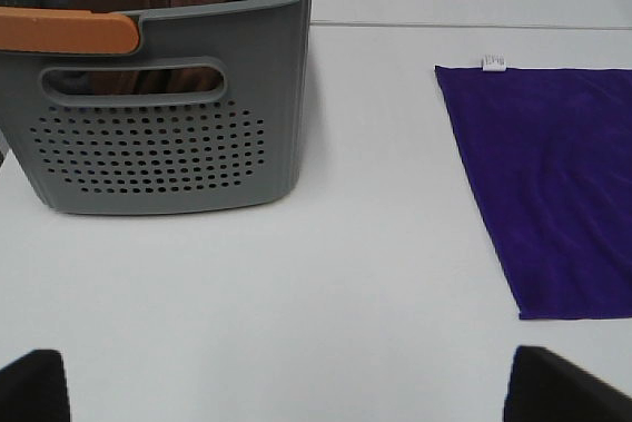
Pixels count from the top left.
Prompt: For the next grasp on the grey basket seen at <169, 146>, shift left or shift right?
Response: It's left for the grey basket seen at <169, 146>.

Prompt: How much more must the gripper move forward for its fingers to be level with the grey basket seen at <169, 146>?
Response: Around 310 mm to go.

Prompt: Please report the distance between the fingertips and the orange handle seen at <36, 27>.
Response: Distance is 296 mm.

